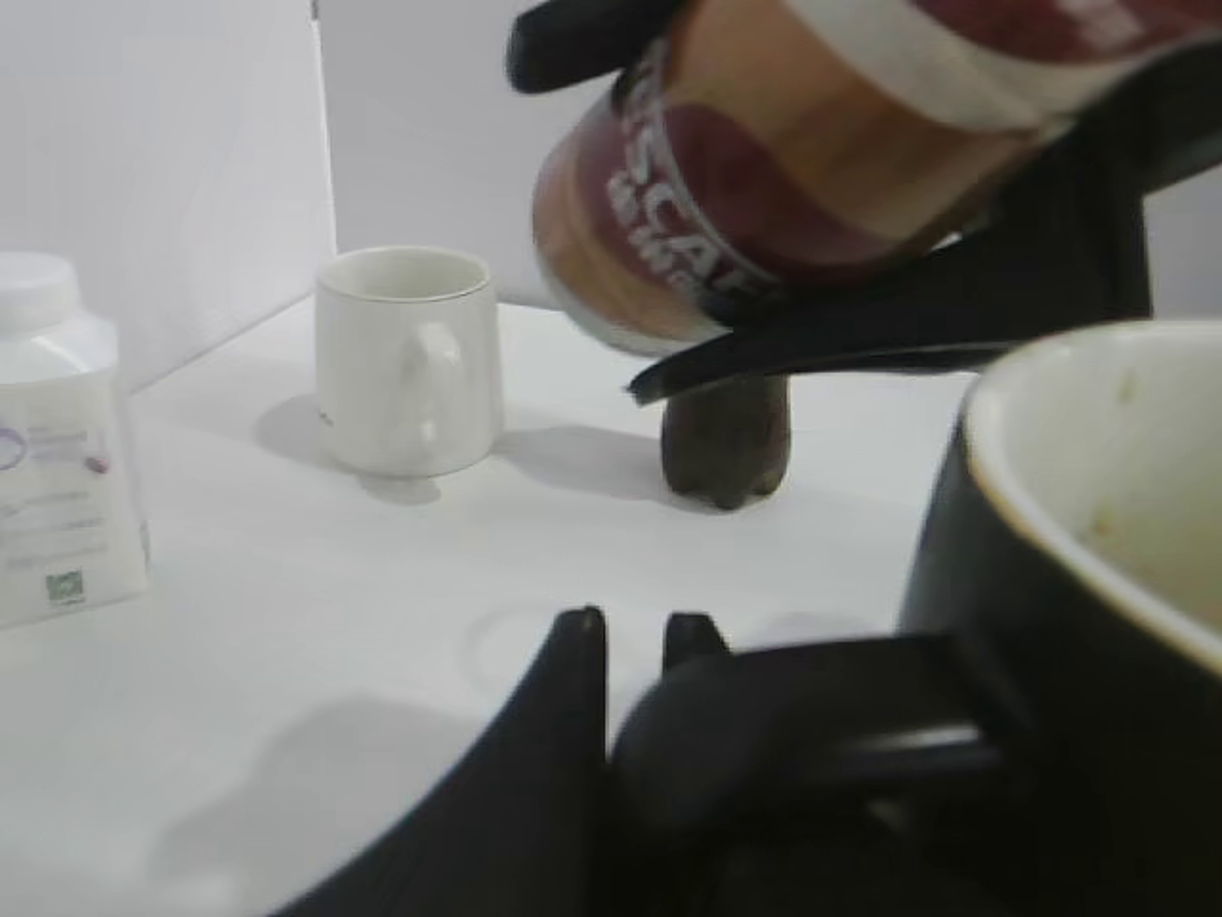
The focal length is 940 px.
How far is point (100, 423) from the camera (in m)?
0.317
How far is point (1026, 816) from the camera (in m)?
0.073
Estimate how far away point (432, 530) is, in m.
0.400
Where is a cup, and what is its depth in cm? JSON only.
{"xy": [1089, 652], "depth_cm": 6.7}
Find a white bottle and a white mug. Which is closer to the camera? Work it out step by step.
White bottle: pixel (48, 469), depth ≈ 31.2 cm
White mug: pixel (405, 356), depth ≈ 40.8 cm
Depths: 31.2 < 40.8
Closer to the camera: white bottle
